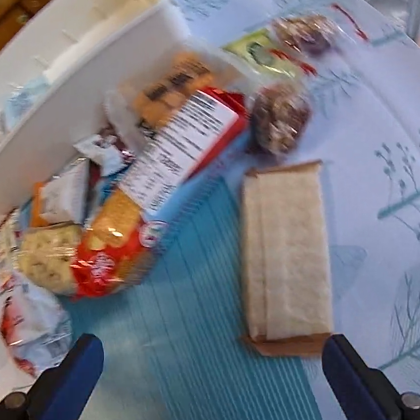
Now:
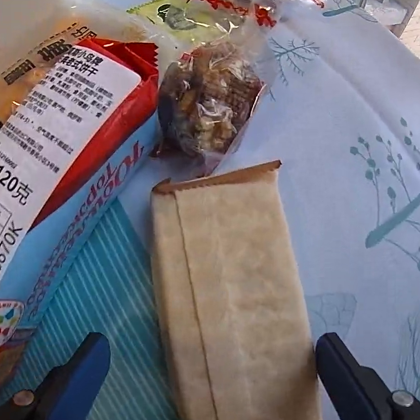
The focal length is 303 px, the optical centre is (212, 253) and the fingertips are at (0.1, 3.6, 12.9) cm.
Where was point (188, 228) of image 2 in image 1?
[263, 196]
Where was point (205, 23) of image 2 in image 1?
[280, 62]
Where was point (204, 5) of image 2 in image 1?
[279, 46]
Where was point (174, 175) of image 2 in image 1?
[257, 164]
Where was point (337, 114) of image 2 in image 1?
[369, 126]
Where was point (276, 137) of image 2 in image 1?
[323, 142]
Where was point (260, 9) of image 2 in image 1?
[318, 48]
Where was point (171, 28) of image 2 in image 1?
[257, 64]
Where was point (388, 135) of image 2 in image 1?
[406, 142]
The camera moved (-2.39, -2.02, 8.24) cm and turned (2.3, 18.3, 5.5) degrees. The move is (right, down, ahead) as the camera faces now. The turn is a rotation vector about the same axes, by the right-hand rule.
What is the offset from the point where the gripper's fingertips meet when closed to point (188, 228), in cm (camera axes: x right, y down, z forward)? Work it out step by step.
Same point in image 1: (263, 196)
Lens distortion: small
Without the rotation = (263, 196) rotated by (-2.3, -18.3, -5.5) degrees = (160, 209)
Disparity in x = 160 - 188 = -28 px
Pixels from centre = 160 - 212 = -52 px
Depth = (focal length × move right - pixels from centre × move ahead) / disparity = (303 × (-2.39) - (-52) × 8.24) / (-28) = (-724.17 - (-428.48)) / (-28) = -295.69 / (-28) = 10.6 cm
Right of the camera = (x - centre x) × depth / focal length = (188 - 212) × 10.6 / 303 = -0.8 cm
Down from the camera = (y - centre y) × depth / focal length = (228 - 253) × 10.6 / 303 = -0.9 cm
From the fingertips = (right, down, depth) - fingertips = (-0.8, -0.9, 10.6) - (0.1, 3.6, 12.9) = (-0.9, -4.5, -2.3) cm
Between the fingers? no
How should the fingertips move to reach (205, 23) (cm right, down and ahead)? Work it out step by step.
Same point in image 1: (280, 62)
Lens distortion: too large to triangulate
Depth by eye ≈ 13.7 cm
Right of the camera ≈ -0.4 cm
Down from the camera ≈ -13.1 cm
From the fingertips = (right, down, depth) - fingertips = (-0.4, -13.1, 13.7) - (0.1, 3.6, 12.9) = (-0.5, -16.7, 0.8) cm
Between the fingers? no
